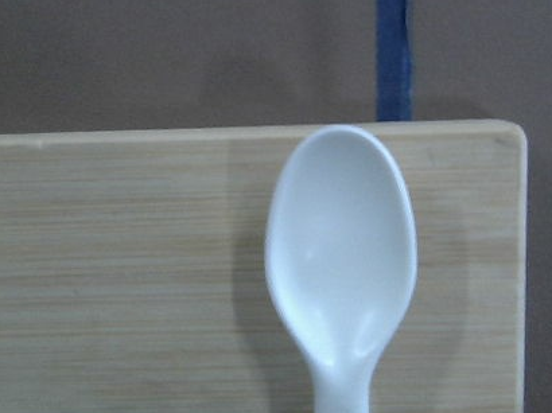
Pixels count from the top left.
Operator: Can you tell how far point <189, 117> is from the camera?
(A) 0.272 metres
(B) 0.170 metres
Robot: B
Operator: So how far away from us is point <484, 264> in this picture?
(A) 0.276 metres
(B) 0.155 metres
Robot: B
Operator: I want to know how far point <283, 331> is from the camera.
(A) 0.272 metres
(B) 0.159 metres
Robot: B
